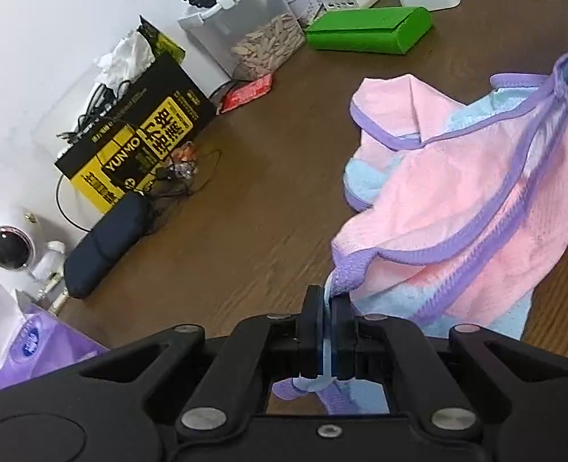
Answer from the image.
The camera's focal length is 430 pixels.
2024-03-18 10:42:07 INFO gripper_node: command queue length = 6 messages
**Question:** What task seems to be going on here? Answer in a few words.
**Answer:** Handling a piece of fabric

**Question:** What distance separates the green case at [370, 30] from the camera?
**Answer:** around 39.1 cm

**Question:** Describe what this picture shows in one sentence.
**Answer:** A black gripper is at a pink and light blue cloth with purple edging on a brown wooden surface, with a green box, a black and yellow box and other clutter around it.

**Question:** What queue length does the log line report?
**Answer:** The log line reports a command queue length of 6 messages.

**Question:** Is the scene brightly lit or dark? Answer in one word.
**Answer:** Bright

